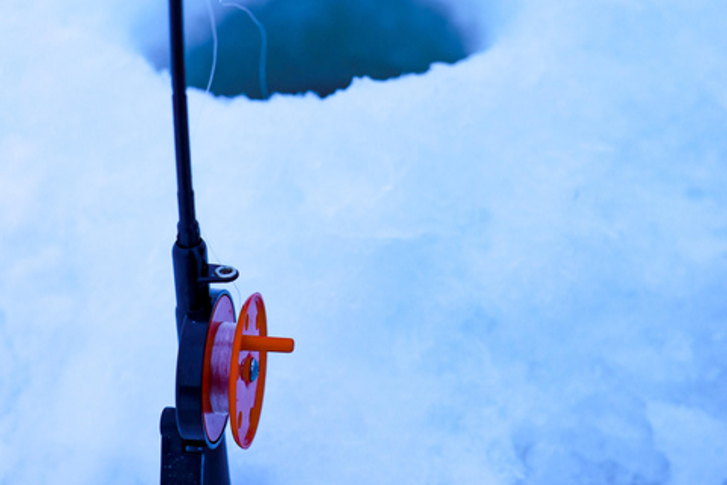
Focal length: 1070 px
Query: How long is the orange reel handle seen at <267, 344> from one end to the other?
(A) 0.032m (B) 0.021m (C) 0.050m
Result: B
Query: What's the depth of the fishing reel seen at <224, 370> in this frame?
(A) 0.426m (B) 0.097m (C) 0.204m
Result: A
Query: What's the distance from my viewpoint to the orange reel handle seen at <267, 344>?
(A) 0.232m (B) 0.425m
Result: B
Query: The length of the fishing reel seen at <224, 370> is what?
(A) 0.195m (B) 0.110m (C) 0.062m
Result: C
Query: Judging by the image, how wide do you think the orange reel handle seen at <267, 344> is?
Result: 0.005m
